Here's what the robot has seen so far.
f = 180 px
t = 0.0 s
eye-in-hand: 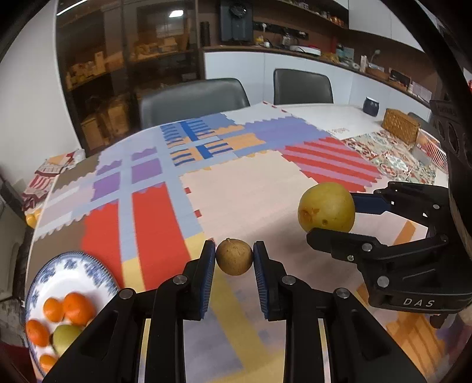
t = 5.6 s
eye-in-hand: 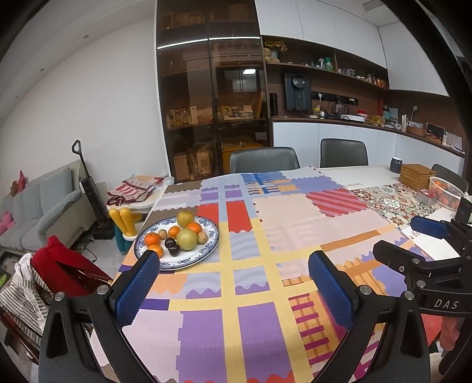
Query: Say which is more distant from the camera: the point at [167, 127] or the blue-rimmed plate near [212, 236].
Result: the point at [167, 127]
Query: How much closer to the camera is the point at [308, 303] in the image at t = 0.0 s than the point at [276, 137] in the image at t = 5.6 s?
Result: 122.2 centimetres
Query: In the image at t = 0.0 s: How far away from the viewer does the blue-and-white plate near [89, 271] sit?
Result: about 15.5 centimetres
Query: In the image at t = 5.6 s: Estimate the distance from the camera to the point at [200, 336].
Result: about 21.2 centimetres
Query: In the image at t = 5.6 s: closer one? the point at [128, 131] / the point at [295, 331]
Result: the point at [295, 331]
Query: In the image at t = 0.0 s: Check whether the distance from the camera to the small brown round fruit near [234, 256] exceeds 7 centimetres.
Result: yes
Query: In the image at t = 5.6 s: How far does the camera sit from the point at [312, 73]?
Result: about 136.8 centimetres
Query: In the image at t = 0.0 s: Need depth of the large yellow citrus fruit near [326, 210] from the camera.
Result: about 12.2 centimetres
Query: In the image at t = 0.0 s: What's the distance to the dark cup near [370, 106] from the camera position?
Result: about 62.0 centimetres
